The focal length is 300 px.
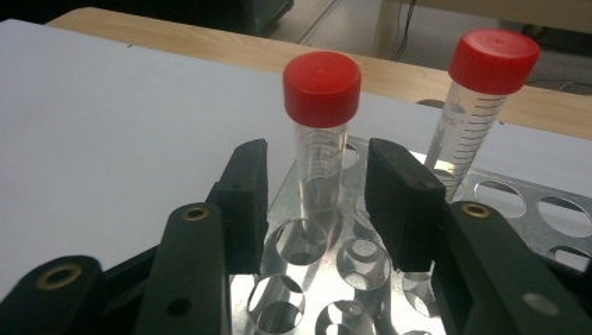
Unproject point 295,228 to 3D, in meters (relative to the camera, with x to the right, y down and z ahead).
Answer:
(0.000, 0.023, 0.115)

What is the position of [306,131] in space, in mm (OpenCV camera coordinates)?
(3, -10, 87)

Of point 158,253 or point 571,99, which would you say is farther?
point 571,99

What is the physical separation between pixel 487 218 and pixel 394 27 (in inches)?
67.77

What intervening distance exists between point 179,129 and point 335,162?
0.202m

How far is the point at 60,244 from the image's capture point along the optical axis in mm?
194

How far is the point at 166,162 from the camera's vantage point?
0.238 m

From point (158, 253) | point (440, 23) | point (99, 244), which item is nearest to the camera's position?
point (158, 253)

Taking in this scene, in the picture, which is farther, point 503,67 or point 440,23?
point 440,23

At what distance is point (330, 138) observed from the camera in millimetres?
88

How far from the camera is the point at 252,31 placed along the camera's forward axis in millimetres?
1483

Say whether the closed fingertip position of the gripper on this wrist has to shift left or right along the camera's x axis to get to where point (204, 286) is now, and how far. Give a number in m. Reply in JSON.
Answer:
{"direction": "left", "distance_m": 0.025}

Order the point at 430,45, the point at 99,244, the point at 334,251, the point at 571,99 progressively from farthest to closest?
the point at 430,45, the point at 571,99, the point at 99,244, the point at 334,251

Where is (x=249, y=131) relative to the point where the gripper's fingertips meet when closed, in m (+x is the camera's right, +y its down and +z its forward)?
(-0.048, -0.037, 0.147)

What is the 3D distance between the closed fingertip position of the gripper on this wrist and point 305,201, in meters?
0.010

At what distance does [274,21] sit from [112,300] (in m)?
1.868

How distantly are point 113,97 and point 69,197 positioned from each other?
11.8cm

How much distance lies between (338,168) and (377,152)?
16mm

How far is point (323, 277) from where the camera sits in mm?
93

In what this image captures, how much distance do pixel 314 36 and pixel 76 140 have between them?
1.749 metres

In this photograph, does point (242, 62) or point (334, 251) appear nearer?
point (334, 251)

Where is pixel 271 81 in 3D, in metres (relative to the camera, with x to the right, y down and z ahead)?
(-0.024, -0.086, 0.306)

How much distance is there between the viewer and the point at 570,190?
0.216 meters

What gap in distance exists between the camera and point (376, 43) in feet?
4.849

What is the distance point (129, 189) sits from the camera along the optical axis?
222 millimetres

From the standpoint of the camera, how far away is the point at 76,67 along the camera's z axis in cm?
32.7

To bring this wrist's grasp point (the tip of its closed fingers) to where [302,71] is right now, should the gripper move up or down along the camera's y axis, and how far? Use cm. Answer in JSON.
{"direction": "up", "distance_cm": 3.2}
